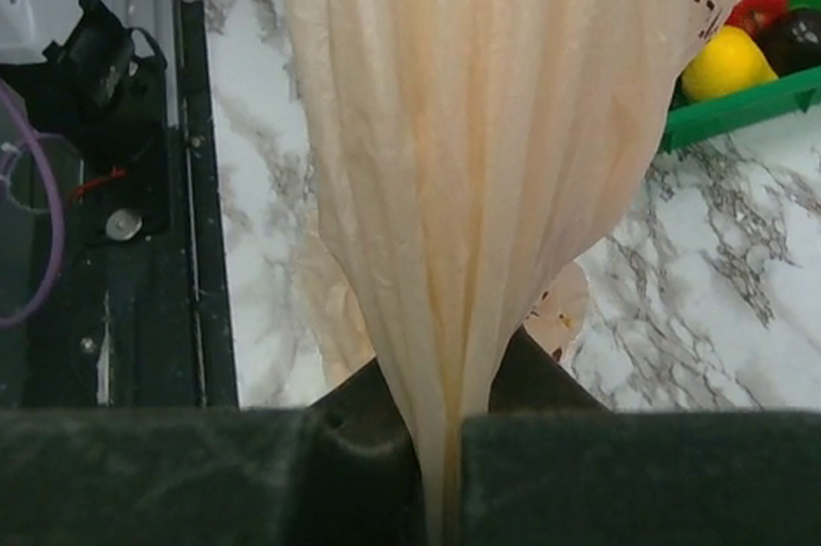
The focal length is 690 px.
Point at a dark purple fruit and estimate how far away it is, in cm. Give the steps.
Pixel: (804, 39)
Endpoints: (790, 10), (809, 67)
Apparent span = √((809 − 790)² + (67 − 10)²) = 60 px
Physical span ≈ 5.1 cm
Depth = focal length × physical span / apparent span = 690 × 5.1 / 60 = 58.6 cm
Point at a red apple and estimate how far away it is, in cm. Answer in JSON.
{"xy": [765, 2], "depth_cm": 57.5}
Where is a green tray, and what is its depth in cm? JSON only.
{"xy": [692, 121], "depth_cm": 51.7}
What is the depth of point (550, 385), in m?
0.086
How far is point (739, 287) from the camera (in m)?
0.507
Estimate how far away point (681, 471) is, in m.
0.032
